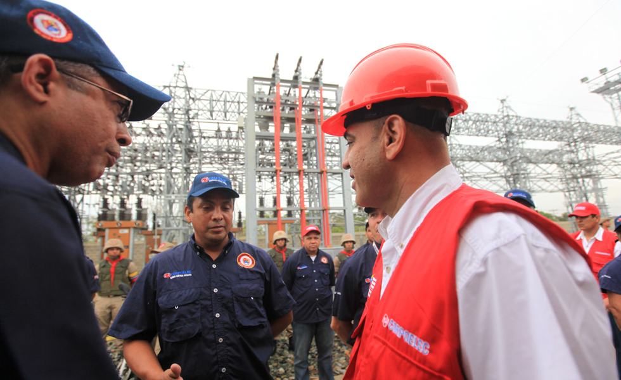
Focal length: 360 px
I want to know how far the red hard hat is from the camera. [inches] Roughly is fine. Answer in a sentence. -> Looking through the camera, the red hard hat is about 28 inches away.
Longest side of the red hard hat — how long, in inches? Roughly is fine. Answer in a sentence. -> The estimated length of the red hard hat is 11 inches.
